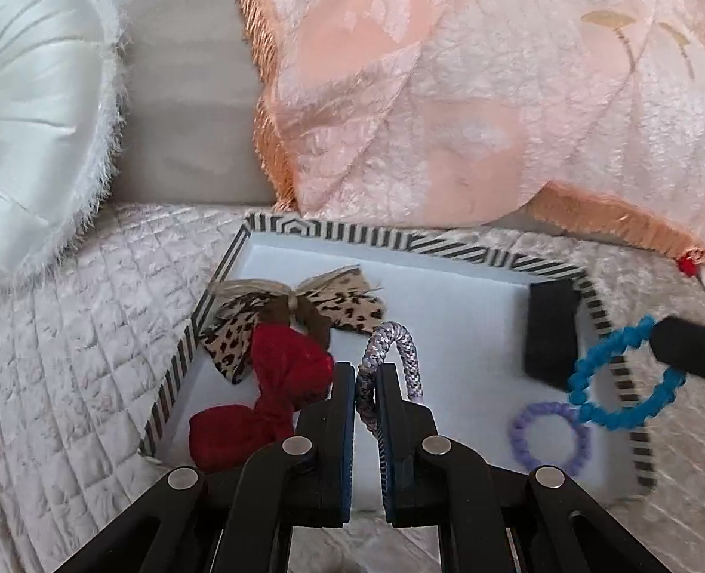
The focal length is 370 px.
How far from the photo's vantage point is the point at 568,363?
0.799 feet

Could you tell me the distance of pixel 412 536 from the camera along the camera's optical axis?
0.177 meters

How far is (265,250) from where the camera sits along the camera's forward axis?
1.094 feet

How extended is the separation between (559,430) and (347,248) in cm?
23.7

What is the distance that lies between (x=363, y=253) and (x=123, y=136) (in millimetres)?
330

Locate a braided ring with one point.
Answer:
[396,333]

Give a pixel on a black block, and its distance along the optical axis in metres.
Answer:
(550, 336), 0.259 metres

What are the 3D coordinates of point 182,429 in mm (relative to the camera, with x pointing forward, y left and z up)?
(207, 110, -92)

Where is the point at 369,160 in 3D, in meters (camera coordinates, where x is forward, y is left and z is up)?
(0.371, -0.017, 0.132)

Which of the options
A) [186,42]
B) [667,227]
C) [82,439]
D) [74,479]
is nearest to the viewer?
[74,479]

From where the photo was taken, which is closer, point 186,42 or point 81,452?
point 81,452

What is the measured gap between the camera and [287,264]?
1.064 feet

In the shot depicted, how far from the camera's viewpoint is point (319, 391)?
0.208m

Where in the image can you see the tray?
(425, 280)

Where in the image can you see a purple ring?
(550,436)

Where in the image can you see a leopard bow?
(301, 310)

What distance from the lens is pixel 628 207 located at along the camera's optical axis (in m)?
0.367

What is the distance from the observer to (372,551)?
170mm

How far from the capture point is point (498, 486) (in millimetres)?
67

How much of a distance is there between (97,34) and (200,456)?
0.391 meters

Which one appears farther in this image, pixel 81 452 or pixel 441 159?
pixel 441 159
